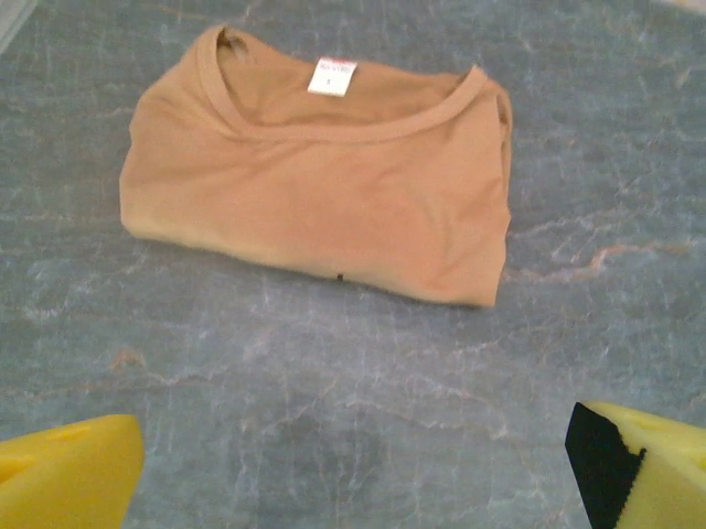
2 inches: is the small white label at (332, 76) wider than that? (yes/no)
No.

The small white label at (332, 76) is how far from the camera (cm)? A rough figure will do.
It's 27 centimetres away.

